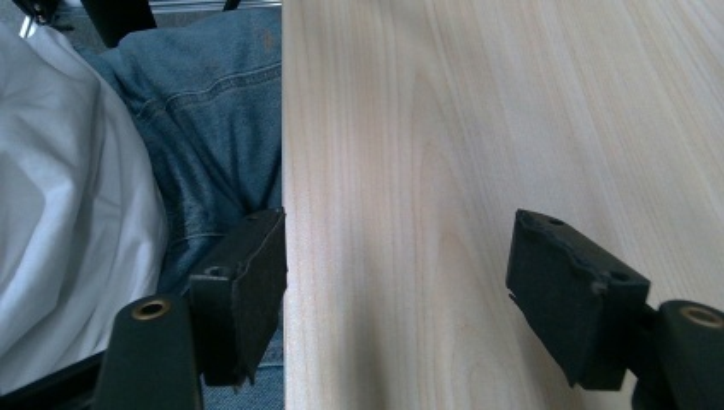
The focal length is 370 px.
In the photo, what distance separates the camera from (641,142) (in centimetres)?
16.8

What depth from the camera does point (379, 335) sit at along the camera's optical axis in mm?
139

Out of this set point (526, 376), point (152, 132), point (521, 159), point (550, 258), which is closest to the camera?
point (550, 258)

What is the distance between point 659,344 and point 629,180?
12.3cm

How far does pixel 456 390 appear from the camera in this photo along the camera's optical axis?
0.131 meters

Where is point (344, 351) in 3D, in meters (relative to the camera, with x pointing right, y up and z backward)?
(-0.006, -0.054, -0.137)

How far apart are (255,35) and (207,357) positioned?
0.288 m

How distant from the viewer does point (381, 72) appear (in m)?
0.185

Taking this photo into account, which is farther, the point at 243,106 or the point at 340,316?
the point at 243,106

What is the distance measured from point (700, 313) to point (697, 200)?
12.6cm

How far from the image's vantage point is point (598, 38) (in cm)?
19.1

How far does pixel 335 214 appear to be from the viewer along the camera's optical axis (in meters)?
0.157

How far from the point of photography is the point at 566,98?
0.177 metres

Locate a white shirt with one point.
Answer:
(77, 222)

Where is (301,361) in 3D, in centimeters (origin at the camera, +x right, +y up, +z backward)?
(-2.2, -5.8, -13.6)

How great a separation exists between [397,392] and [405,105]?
0.123m

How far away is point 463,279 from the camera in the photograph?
0.146 meters

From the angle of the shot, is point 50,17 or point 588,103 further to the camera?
point 50,17
